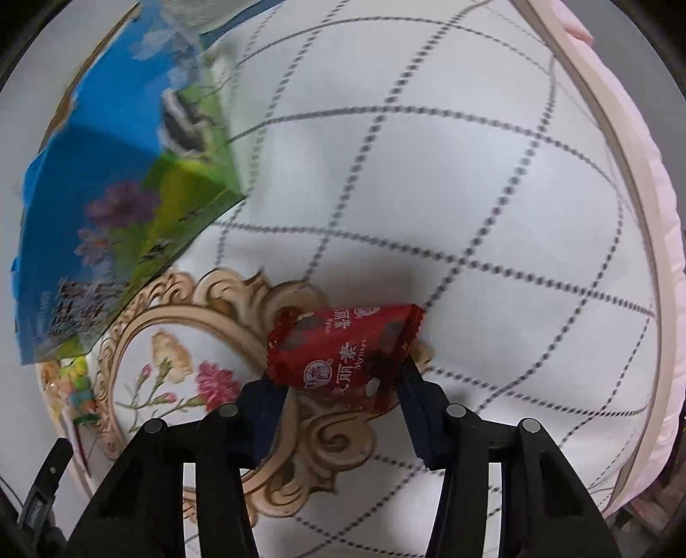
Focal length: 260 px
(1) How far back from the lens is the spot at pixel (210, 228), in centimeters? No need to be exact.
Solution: roughly 15 cm
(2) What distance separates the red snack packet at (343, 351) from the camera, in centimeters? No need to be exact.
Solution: roughly 10 cm
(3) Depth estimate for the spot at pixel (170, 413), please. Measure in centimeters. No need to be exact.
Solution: roughly 16 cm
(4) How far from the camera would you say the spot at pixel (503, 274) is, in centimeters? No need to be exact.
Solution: roughly 9 cm
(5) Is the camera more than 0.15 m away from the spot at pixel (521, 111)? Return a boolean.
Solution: false
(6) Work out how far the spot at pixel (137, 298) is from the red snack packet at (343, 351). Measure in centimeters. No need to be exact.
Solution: roughly 19 cm
